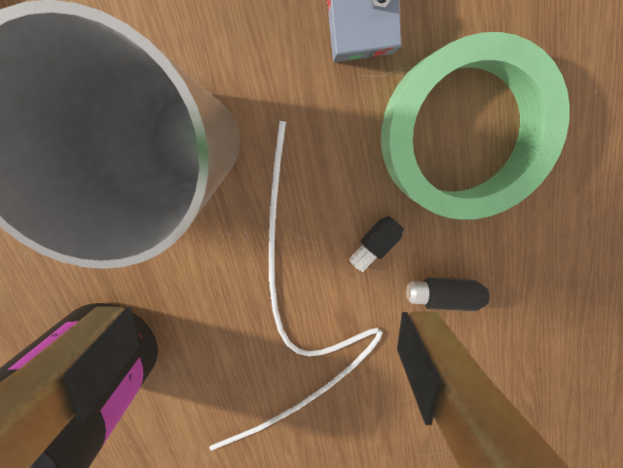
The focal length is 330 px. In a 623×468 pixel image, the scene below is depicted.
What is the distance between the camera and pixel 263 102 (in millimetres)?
204

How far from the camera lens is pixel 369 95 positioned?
204mm

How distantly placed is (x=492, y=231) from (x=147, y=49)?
22.8 centimetres

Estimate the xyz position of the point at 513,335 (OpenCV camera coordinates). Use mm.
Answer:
(159, 80, 259)

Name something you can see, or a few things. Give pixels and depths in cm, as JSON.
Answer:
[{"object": "cup", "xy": [101, 137], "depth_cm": 16.2}, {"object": "plug", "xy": [377, 243], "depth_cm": 22.0}]

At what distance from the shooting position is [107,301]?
245 millimetres

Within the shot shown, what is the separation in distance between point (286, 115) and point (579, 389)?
1.062 ft

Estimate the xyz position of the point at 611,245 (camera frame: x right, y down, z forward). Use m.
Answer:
(0.216, 0.008, 0.236)

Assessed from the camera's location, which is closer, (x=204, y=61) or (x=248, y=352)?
(x=204, y=61)

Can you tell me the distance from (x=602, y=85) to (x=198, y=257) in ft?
0.936

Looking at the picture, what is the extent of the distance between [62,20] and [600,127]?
0.929ft

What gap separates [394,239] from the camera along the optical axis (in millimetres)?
220

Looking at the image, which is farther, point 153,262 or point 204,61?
point 153,262

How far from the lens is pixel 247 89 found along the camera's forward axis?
0.202m

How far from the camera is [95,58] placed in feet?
0.413

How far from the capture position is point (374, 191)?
22.2cm

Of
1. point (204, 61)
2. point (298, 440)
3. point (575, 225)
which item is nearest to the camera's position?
point (204, 61)

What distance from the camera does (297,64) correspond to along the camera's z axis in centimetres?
19.8
